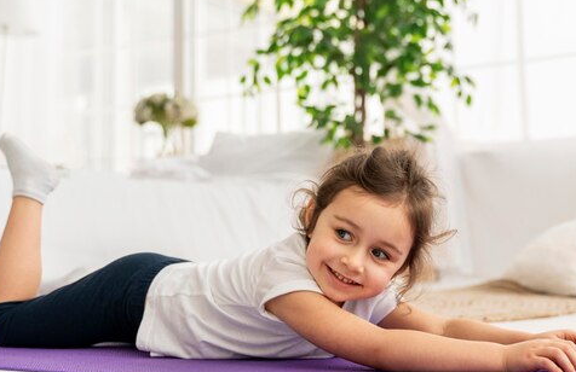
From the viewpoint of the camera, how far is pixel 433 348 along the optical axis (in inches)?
52.4

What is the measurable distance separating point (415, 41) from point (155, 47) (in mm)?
2234

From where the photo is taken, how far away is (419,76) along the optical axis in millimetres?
3933

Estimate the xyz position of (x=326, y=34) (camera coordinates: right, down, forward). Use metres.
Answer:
(0.16, -0.65, 3.85)

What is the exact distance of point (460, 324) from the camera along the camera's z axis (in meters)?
1.56

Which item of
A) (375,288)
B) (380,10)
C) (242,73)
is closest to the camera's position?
(375,288)

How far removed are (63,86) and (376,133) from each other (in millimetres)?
2312

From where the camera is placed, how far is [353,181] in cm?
142

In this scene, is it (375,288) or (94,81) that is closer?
(375,288)

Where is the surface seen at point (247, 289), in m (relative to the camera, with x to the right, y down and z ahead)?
(-0.07, 0.17, 1.51)

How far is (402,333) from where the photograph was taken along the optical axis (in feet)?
4.42

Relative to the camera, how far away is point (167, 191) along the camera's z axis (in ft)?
10.3

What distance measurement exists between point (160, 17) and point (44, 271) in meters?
3.20

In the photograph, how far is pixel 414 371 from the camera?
1365 mm

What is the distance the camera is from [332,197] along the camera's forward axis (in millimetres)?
1442

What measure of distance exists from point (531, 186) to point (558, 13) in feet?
2.68

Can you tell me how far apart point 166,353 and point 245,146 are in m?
2.43

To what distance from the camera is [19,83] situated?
5567mm

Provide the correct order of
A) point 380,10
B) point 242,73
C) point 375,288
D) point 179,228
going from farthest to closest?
point 242,73 → point 380,10 → point 179,228 → point 375,288

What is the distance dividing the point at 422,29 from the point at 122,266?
2445 millimetres

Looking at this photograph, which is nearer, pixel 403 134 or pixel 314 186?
pixel 314 186

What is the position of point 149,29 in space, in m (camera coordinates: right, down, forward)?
(-0.87, -0.98, 5.63)

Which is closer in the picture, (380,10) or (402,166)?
(402,166)
